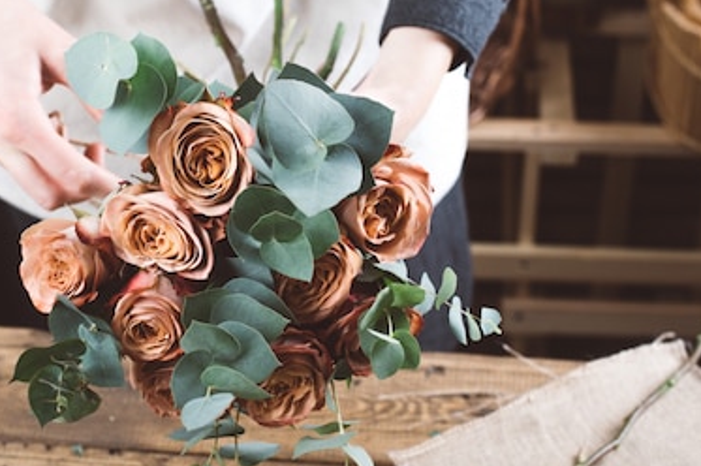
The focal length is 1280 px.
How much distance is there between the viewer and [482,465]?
1187mm

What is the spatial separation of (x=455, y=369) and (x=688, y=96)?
98 centimetres

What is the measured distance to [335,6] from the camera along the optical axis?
134cm

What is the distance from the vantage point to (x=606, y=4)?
2.53m

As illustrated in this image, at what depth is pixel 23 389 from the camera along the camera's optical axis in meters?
1.26

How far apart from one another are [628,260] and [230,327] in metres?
1.71

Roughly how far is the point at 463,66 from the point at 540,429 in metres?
0.36

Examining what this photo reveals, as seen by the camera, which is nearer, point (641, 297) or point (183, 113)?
point (183, 113)

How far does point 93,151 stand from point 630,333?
1616 mm

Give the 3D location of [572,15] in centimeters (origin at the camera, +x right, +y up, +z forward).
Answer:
(41, 40, 239)

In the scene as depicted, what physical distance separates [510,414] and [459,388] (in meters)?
0.07

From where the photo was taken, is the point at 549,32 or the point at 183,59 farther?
the point at 549,32

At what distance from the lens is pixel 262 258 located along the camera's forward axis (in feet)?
2.64

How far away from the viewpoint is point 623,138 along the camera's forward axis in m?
2.26

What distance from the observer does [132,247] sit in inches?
31.8

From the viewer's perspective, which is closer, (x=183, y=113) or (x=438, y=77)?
(x=183, y=113)

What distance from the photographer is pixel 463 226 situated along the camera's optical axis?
1.57 metres

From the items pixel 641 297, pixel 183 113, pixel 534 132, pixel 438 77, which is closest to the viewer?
pixel 183 113

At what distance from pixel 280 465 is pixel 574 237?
1.85 meters

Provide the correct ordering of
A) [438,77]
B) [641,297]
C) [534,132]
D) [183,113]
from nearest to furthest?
[183,113] → [438,77] → [534,132] → [641,297]

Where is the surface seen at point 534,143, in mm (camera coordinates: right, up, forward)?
(324, 158, 2268)

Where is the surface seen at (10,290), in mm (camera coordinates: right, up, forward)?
(-446, -76, 1659)

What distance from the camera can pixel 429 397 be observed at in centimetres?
127
